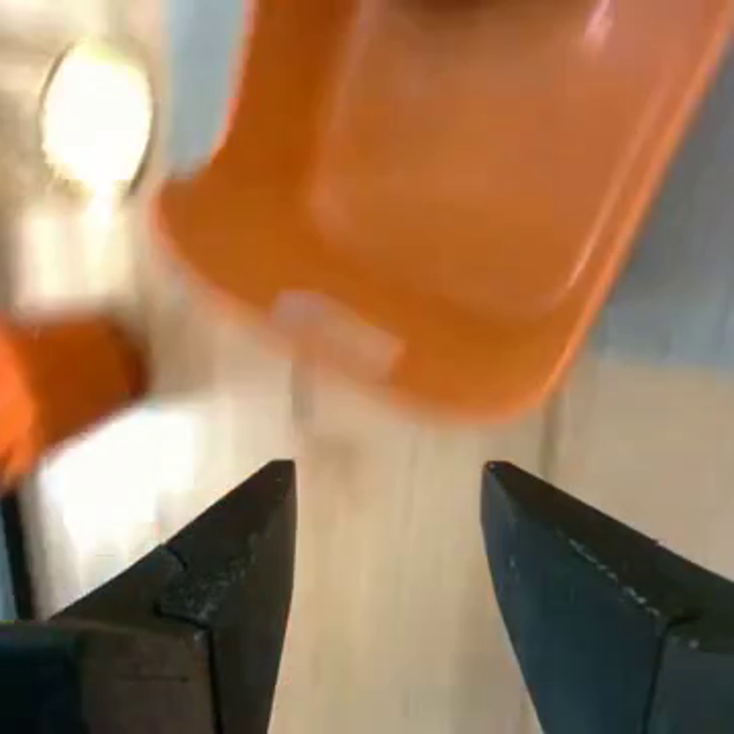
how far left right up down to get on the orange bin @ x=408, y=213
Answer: Needs 0.019 meters to the right and 0.027 meters up to point at the orange bin @ x=408, y=213.
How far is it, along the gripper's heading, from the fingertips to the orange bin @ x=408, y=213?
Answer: 0.160 meters.
